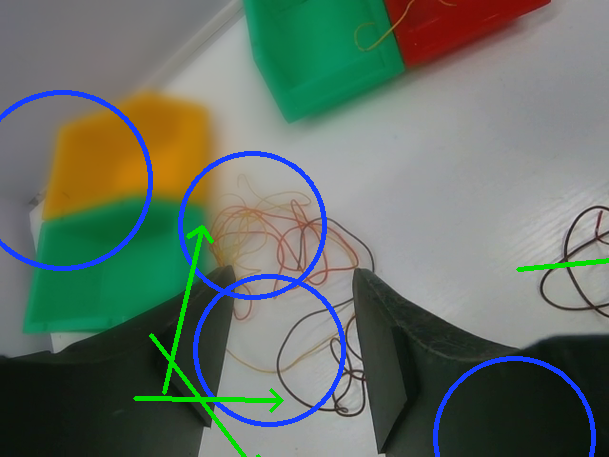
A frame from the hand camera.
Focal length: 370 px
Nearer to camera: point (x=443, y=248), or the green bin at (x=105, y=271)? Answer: point (x=443, y=248)
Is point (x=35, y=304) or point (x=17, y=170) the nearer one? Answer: point (x=35, y=304)
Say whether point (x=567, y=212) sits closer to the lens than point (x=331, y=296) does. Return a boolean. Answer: true
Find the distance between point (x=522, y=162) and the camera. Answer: 29.4 centimetres
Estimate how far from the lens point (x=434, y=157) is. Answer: 32.5 centimetres
